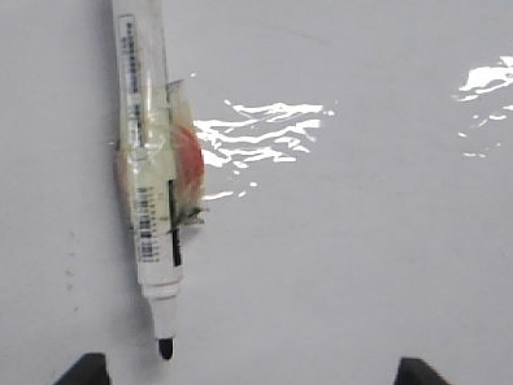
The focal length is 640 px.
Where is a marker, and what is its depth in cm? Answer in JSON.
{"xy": [146, 155], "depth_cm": 20.2}
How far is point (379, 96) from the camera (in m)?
0.245
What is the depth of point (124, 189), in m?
0.210
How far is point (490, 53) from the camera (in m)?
0.253
